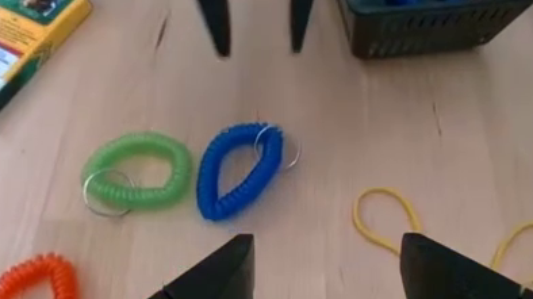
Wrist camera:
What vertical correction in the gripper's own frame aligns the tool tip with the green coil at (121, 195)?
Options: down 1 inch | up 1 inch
down 1 inch

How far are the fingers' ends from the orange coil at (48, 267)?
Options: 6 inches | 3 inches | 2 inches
6 inches

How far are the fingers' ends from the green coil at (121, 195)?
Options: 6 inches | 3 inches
6 inches

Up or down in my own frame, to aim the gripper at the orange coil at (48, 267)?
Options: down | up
down

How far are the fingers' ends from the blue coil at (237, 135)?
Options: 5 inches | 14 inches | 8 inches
5 inches

